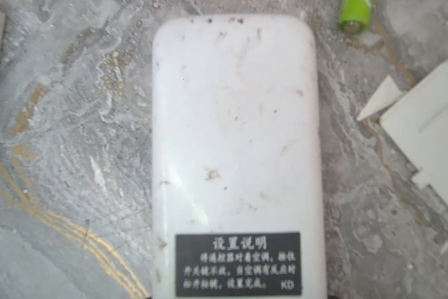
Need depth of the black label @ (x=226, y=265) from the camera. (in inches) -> 3.2 in or so.
